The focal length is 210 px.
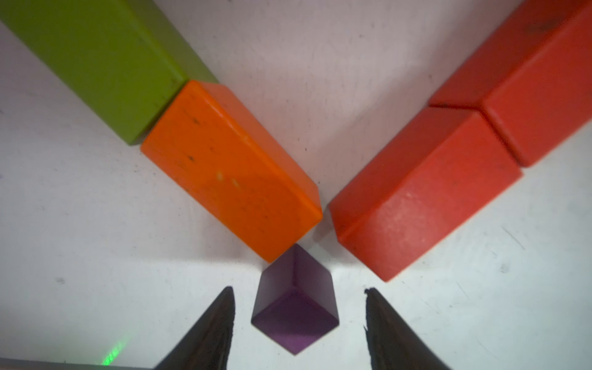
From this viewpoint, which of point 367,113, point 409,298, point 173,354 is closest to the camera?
point 173,354

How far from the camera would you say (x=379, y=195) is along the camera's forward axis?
76 millimetres

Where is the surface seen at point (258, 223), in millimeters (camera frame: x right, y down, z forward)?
(-14, 14, 75)

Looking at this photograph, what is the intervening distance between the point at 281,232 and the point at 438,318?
128 mm

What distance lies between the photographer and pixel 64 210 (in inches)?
4.24

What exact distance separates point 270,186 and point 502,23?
10.3 cm

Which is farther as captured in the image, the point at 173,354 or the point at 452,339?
the point at 452,339

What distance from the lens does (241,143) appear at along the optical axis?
6.6 centimetres

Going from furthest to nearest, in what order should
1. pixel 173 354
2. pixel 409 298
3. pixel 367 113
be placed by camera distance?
pixel 409 298 > pixel 367 113 > pixel 173 354

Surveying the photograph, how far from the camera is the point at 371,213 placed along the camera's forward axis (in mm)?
76

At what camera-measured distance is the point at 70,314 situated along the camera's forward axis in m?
0.132

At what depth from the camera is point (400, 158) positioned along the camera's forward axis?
0.079 meters

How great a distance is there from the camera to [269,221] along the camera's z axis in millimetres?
75

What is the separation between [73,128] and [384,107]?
140mm

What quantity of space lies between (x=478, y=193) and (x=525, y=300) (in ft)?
0.369

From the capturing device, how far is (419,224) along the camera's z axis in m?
0.076

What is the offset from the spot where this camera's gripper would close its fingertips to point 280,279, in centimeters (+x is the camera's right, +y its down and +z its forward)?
(-0.8, -0.9, -0.1)

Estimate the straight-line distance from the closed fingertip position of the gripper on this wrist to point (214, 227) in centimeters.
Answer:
5.4

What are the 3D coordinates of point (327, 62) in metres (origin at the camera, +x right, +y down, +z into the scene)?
(0.012, -0.045, 0.084)

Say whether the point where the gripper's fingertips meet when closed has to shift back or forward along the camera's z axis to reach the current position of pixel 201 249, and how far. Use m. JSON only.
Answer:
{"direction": "forward", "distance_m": 0.020}

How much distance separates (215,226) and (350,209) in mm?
71

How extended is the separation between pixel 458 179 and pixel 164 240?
13.8 cm

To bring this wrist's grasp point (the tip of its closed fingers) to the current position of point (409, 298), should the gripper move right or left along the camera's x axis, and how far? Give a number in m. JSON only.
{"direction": "right", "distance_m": 0.068}

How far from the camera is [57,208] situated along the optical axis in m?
0.107

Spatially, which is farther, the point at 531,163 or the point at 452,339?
the point at 452,339

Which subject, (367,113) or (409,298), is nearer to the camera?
(367,113)

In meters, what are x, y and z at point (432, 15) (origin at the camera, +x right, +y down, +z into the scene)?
(0.051, -0.058, 0.078)
